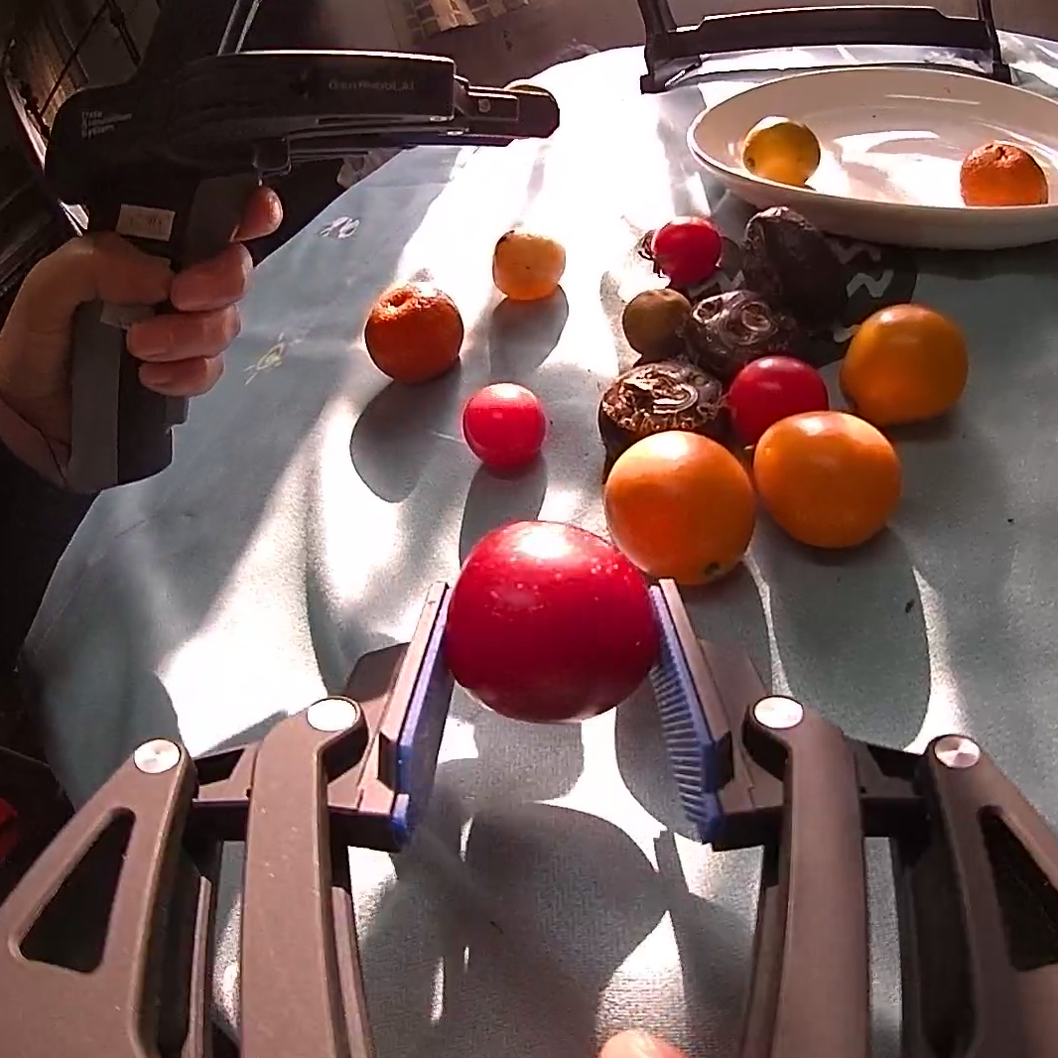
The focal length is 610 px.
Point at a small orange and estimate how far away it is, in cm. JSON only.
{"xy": [678, 498], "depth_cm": 14.3}
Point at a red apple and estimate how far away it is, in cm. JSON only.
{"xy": [552, 632], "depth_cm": 10.0}
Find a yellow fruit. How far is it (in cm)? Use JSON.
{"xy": [777, 149], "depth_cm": 26.8}
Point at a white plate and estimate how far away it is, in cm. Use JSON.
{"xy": [899, 131], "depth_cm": 31.5}
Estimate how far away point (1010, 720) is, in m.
0.099
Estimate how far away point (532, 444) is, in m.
0.209
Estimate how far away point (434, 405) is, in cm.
26.1
